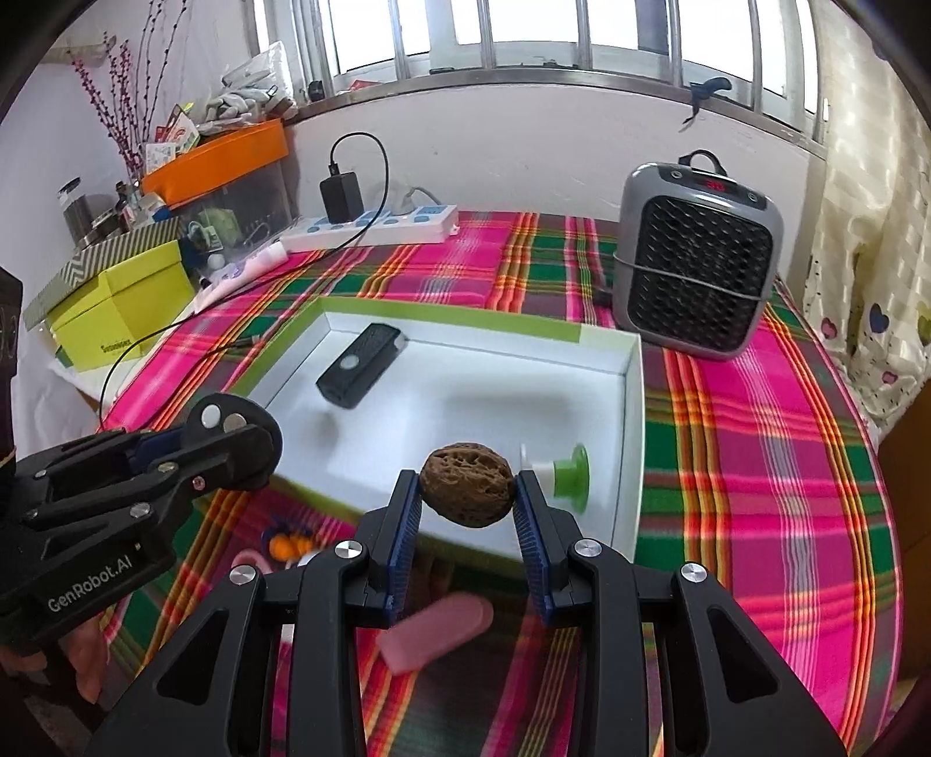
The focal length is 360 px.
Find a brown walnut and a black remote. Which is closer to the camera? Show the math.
Brown walnut: at (467, 484), depth ≈ 10.5 cm
Black remote: at (361, 364), depth ≈ 21.9 cm
Depths: 10.5 < 21.9
Closer to the camera: brown walnut
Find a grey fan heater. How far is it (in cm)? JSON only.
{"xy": [699, 262], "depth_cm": 17.9}
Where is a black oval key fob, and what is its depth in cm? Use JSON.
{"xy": [233, 420], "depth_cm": 12.9}
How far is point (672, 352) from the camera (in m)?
0.230
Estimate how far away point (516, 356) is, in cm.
23.9
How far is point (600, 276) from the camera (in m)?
0.313
